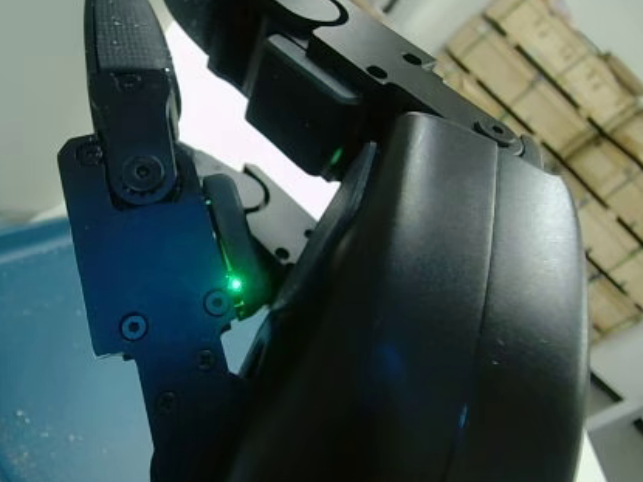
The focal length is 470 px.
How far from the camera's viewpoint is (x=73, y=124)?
0.618 ft

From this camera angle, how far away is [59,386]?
0.175 m

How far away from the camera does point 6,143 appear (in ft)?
0.594

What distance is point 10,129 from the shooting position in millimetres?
177

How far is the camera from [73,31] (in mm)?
157

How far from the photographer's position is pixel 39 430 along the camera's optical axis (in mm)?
161

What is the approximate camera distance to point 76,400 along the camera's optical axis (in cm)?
17.6

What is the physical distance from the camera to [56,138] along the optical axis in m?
0.190

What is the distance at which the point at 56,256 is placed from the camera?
0.207 m

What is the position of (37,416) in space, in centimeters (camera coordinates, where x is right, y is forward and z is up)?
(-10.5, 16.3, -6.6)
